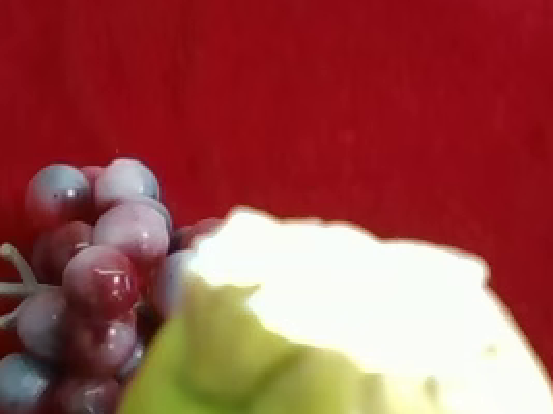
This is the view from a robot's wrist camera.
Q: From where this photo was taken, how far away is point <380, 67>? Tell me briefly.
A: The scene depth at point <380, 67> is 18.0 in.
Q: Which is closest to the camera between point <427, 193> and point <52, 332>? Answer in a sentence.
A: In this photo, of point <427, 193> and point <52, 332>, the one closer to the camera is point <52, 332>.
Q: distance from camera to point <94, 383>? Tell me briefly.
A: The camera's distance to point <94, 383> comes out to 12.3 in.
Q: Compared with point <266, 412>, is point <233, 203> closer to the camera?
A: no
